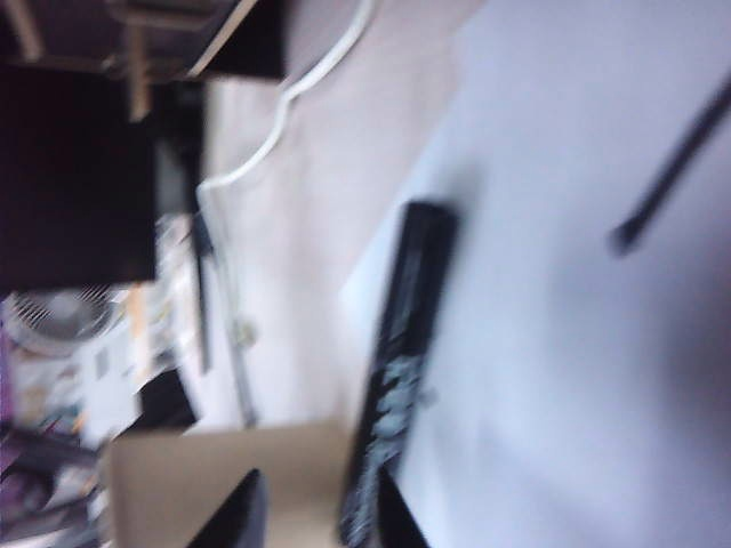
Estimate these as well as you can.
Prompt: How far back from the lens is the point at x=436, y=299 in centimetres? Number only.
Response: 14.7

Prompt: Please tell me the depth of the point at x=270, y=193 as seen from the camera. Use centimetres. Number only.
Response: 31.8

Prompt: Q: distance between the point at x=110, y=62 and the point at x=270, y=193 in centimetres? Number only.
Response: 11.6

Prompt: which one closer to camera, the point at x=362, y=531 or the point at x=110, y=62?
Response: point at x=362, y=531

